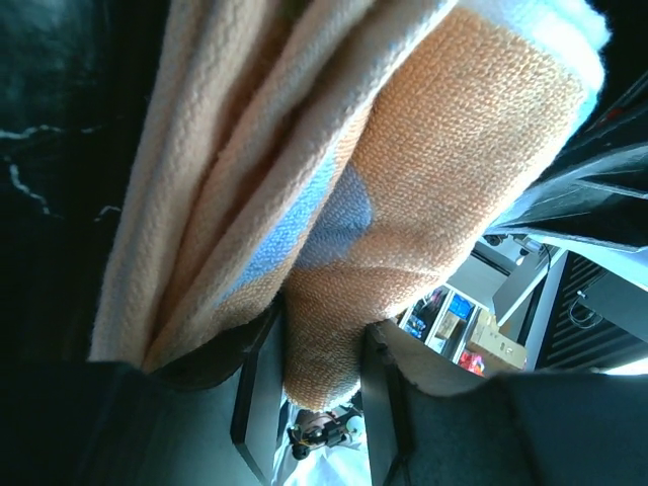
How far into the scene is the towel seen at x=316, y=142, counting from the camera?
Answer:
78 millimeters
